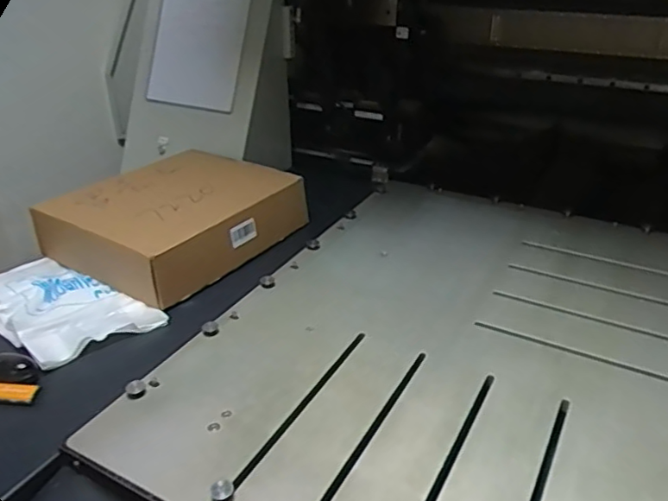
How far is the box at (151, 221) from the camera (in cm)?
91.8
